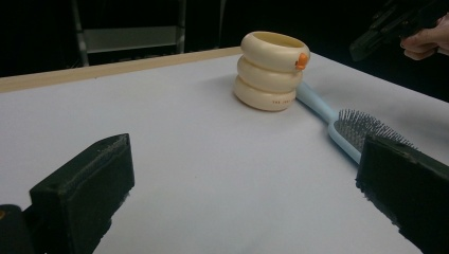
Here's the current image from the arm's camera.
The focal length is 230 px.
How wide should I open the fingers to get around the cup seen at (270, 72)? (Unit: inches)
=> 3.7
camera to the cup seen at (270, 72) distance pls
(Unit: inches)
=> 12.5
